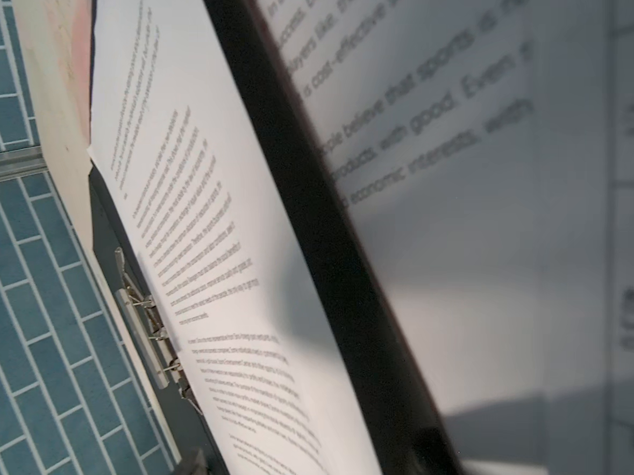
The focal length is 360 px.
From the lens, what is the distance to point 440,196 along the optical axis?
0.224 feet

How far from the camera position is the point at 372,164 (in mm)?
78

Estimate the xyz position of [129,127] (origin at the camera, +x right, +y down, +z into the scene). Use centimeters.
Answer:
(-9.2, -5.0, 17.5)

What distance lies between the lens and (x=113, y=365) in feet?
2.04

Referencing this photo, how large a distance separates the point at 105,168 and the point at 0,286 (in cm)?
51.1

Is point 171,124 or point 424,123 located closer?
point 424,123

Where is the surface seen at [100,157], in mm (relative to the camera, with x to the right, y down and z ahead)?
(-149, -51, 246)

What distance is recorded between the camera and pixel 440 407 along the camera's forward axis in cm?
8.3

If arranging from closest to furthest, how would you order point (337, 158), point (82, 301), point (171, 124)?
1. point (337, 158)
2. point (171, 124)
3. point (82, 301)

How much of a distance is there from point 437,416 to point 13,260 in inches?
29.06

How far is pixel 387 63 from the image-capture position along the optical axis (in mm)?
68

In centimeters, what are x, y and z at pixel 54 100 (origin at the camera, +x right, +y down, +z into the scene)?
(-25.4, -12.3, 34.4)

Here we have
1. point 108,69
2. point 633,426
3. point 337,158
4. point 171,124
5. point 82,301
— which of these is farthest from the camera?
point 82,301

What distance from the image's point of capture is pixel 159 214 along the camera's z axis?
18.4 cm

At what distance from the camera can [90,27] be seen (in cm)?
18.7

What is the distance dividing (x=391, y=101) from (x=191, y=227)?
0.360ft

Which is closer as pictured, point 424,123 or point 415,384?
point 424,123

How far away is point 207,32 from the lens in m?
0.10

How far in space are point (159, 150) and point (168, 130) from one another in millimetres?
17

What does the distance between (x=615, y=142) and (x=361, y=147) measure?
42 mm

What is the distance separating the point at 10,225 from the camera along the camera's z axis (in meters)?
0.60

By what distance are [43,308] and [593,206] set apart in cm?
74.9

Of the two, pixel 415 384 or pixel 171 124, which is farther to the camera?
pixel 171 124
